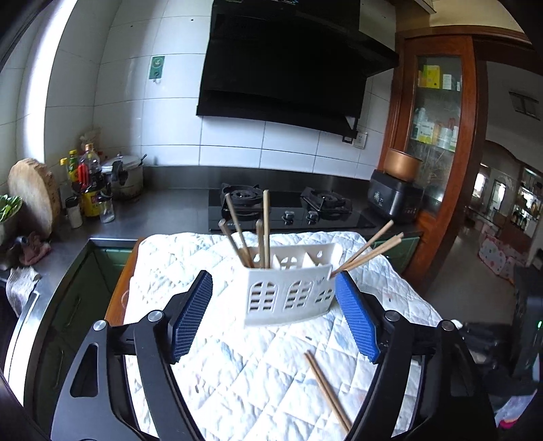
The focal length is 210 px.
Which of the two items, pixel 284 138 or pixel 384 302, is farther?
pixel 284 138

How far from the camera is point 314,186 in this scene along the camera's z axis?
1.228m

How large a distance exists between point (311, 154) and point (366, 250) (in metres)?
0.716

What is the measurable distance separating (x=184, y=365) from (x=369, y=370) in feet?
1.027

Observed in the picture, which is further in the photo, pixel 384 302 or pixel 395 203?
pixel 395 203

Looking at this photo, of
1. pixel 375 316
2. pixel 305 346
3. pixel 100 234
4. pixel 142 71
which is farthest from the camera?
pixel 142 71

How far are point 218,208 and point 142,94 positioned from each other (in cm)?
73.2

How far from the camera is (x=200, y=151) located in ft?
3.254

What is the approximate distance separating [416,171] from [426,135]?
33.7 cm

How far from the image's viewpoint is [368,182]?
1330mm

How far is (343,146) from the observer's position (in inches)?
47.11

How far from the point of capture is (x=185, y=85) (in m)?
0.811

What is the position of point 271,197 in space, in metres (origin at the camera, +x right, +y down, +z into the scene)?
(-0.013, -0.112, 1.058)

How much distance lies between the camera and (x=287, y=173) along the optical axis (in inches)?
45.41

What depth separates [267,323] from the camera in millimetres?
352

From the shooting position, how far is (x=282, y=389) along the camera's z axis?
0.239m

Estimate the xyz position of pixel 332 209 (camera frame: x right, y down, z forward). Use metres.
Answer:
(0.283, -0.050, 0.981)

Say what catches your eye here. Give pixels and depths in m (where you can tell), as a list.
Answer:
- gas stove [288,209]
- white utensil holder [288,288]: 0.320 m
- quilted cloth [258,370]: 0.267 m
